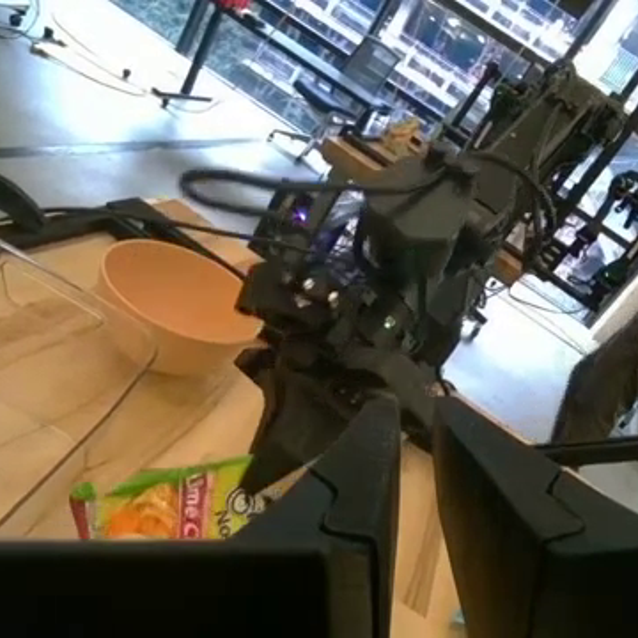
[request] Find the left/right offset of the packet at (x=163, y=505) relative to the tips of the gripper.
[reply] left 0.142 metres
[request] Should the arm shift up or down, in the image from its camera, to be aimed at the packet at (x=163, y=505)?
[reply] down
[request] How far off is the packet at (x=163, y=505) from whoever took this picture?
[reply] approximately 0.364 metres
